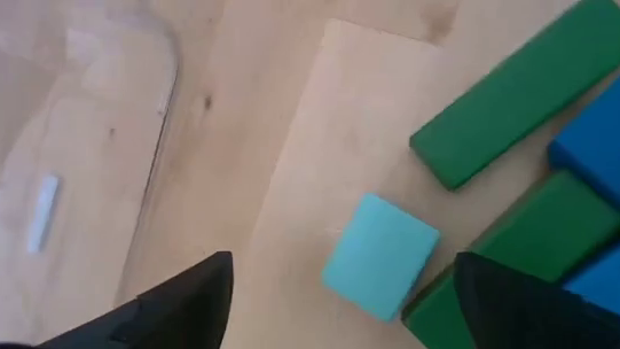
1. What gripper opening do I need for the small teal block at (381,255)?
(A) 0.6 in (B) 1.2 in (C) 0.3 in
B
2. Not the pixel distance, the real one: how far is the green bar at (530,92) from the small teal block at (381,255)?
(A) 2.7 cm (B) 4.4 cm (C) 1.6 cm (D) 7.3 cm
D
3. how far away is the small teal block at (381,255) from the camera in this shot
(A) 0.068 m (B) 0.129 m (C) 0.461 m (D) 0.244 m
B
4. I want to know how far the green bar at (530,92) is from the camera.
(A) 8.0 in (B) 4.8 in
B
